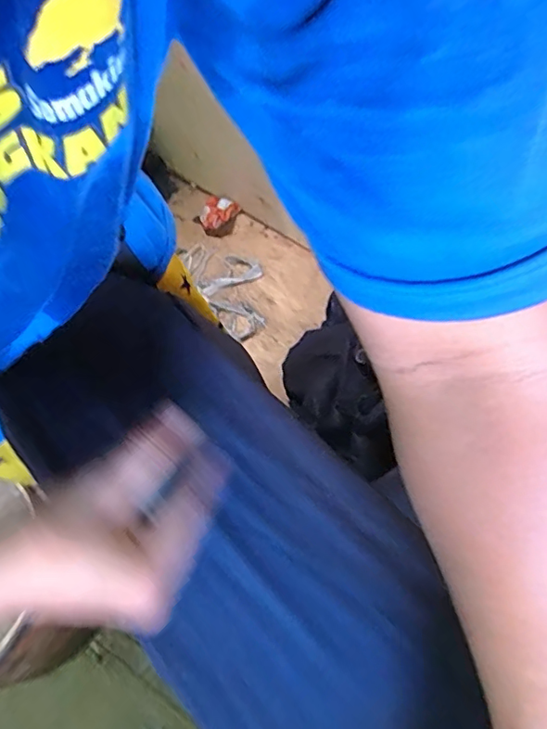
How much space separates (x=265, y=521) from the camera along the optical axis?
0.39 m

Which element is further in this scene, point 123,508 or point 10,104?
point 123,508

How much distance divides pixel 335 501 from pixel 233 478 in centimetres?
8.0

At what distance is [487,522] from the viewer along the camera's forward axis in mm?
193

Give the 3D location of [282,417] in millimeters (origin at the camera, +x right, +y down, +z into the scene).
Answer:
(7, 44, 429)

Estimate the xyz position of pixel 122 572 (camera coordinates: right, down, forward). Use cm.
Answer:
(-8.0, 11.0, 27.7)

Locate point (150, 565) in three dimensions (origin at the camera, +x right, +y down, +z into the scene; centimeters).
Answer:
(-6.6, 10.8, 28.0)

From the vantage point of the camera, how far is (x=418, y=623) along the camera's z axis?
36.0 centimetres

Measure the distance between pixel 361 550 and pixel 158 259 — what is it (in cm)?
35.8

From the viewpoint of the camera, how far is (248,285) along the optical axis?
5.223 ft

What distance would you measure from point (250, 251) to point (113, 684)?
1192 mm

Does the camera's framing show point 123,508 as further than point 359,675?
No

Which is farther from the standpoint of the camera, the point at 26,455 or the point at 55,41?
the point at 26,455

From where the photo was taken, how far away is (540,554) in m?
0.18

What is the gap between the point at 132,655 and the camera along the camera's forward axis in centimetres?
111.6

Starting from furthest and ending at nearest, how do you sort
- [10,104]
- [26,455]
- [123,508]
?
1. [26,455]
2. [123,508]
3. [10,104]

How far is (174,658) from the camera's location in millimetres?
343

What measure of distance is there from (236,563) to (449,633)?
5.99 inches

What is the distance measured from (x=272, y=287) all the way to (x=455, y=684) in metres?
1.33

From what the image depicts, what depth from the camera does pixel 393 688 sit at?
1.132ft

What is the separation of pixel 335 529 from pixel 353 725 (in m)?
0.12

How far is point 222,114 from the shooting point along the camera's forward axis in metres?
1.59

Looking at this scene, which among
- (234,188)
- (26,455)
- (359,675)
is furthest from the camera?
(234,188)
